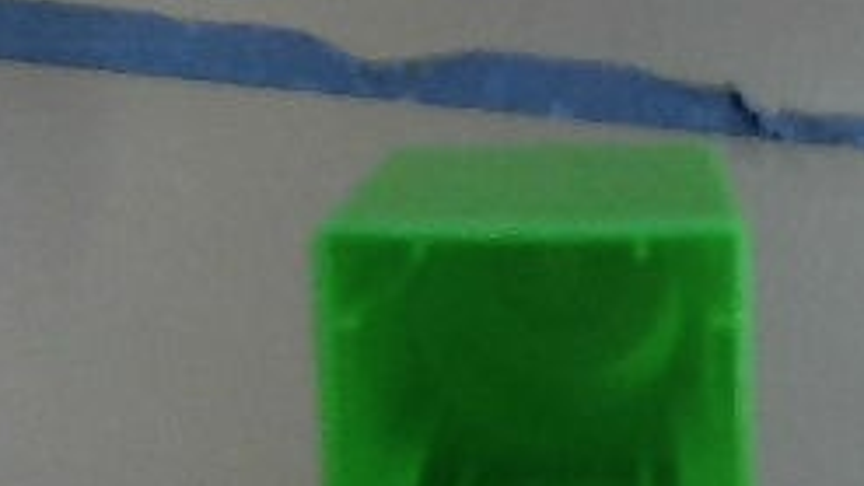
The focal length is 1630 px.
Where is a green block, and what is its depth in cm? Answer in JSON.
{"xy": [529, 305], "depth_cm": 16.7}
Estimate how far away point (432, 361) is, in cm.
15.7
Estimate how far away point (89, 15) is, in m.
0.260
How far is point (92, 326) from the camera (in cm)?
26.6
